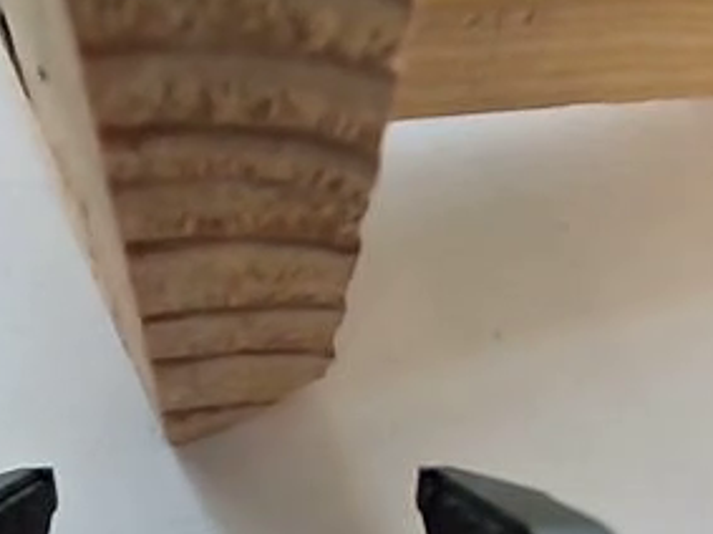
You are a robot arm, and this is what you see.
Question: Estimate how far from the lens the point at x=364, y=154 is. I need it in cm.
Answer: ~8.6 centimetres

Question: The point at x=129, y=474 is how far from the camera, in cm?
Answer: ~11.0 centimetres

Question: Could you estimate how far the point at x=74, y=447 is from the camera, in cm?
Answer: ~11.1 centimetres

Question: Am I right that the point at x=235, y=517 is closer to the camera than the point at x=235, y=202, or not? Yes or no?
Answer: no

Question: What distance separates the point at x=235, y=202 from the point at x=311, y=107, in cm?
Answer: ~1.2 centimetres

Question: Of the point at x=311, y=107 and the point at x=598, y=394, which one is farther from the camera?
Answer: the point at x=598, y=394

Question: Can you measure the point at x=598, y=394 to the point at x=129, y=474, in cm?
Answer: ~8.1 centimetres

